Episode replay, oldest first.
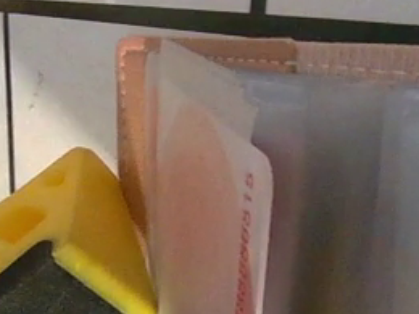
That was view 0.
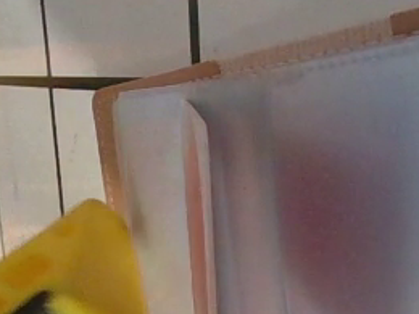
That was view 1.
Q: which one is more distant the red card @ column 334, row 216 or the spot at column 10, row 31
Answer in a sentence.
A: Comparing the red card @ column 334, row 216 with the spot at column 10, row 31, the object at greater depth is the spot at column 10, row 31.
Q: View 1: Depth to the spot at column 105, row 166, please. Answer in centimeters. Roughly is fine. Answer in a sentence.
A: From where the picture was taken, the spot at column 105, row 166 is about 17 cm away.
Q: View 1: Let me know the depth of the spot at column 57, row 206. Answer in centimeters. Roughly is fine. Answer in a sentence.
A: The spot at column 57, row 206 lies at roughly 24 cm from the camera.
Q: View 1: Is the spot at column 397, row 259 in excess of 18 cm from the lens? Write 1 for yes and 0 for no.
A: 0
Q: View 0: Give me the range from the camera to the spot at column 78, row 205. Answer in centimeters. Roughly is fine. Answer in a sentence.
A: Relative to the camera, the spot at column 78, row 205 sits at a depth of 12 cm.
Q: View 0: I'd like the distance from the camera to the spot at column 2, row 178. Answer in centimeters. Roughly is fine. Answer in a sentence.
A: By my estimate, the spot at column 2, row 178 is 20 cm from the camera.
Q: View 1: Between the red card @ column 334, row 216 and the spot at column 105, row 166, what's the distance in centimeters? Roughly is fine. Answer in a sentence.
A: The estimated distance from the spot at column 105, row 166 to the red card @ column 334, row 216 is 9 cm.
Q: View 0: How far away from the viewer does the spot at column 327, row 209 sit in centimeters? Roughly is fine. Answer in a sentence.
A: The camera's distance to the spot at column 327, row 209 comes out to 9 cm.
